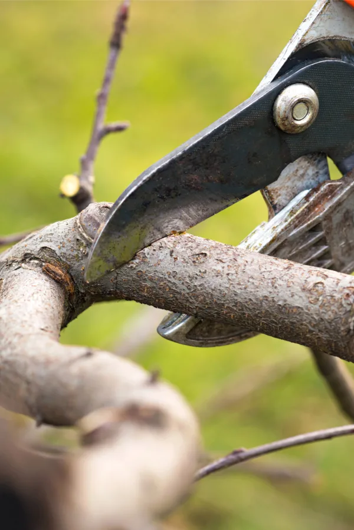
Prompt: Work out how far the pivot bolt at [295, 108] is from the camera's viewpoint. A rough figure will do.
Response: 9 in.

